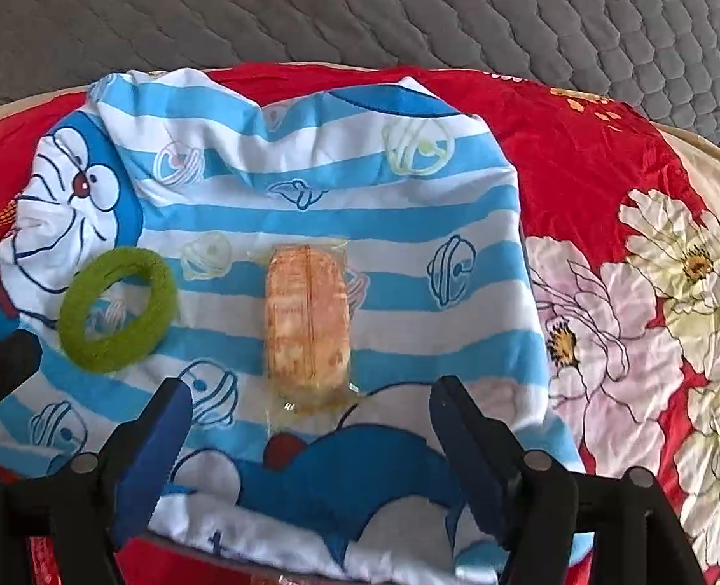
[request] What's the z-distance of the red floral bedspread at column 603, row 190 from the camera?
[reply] 10.0 inches
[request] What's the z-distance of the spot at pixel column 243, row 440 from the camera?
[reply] 6.6 inches
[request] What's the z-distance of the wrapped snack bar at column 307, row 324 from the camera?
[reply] 6.8 inches
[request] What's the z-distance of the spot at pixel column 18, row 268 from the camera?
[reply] 6.6 inches
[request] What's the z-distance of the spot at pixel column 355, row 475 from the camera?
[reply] 6.3 inches
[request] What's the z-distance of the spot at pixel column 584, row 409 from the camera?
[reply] 6.9 inches
